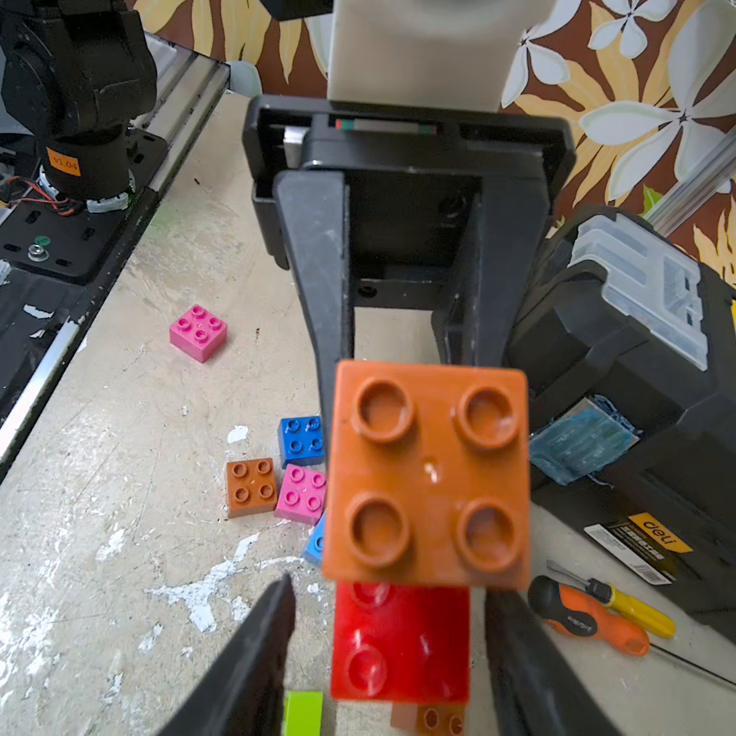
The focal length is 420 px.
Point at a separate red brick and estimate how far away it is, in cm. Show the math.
Position in the image: (398, 643)
Opposite edges: (333, 641), (469, 647)
Size in the image = √((469 − 333)² + (647 − 641)²) = 136 px
True size ≈ 2.9 cm
Distance from the camera = focal length × true size / size in the image = 420 × 2.9 / 136 = 9.0 cm
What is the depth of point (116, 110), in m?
0.30
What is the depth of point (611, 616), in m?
0.33
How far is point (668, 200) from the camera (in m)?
0.69
